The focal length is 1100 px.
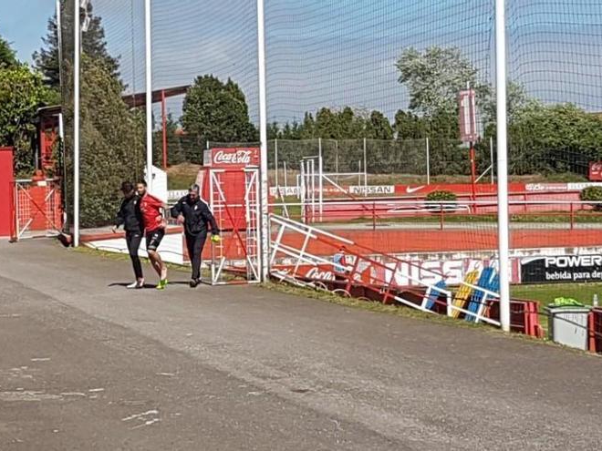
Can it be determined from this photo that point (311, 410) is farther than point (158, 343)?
No

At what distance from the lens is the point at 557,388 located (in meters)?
9.49

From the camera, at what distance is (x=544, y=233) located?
96.2 feet

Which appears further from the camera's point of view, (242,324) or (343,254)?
(343,254)

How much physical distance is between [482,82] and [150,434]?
782 cm

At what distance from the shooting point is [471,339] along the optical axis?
12382mm

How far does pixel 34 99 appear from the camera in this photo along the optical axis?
45139 millimetres

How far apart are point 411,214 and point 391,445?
2183cm

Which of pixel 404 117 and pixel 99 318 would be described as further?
pixel 404 117

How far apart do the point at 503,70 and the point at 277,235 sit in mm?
7791

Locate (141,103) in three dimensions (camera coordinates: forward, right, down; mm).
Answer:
(28735, -4153, -3189)

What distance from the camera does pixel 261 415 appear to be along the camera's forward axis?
328 inches

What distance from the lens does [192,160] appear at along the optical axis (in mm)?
27137

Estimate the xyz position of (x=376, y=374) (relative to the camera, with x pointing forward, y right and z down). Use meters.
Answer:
(10.09, 0.69, 1.37)

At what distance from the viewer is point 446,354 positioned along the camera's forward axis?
11293mm

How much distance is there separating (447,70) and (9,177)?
878 inches

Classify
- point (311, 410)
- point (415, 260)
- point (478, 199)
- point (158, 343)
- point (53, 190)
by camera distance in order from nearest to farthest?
point (311, 410) < point (158, 343) < point (478, 199) < point (415, 260) < point (53, 190)

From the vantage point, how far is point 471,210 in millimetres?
21463

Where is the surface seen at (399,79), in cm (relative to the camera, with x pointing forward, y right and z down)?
(1600, 144, -212)

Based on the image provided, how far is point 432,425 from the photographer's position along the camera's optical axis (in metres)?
8.02

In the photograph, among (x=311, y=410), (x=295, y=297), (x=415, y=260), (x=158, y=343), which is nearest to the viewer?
(x=311, y=410)

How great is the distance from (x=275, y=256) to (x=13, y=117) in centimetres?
2791

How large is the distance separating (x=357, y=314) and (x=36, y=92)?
33649mm
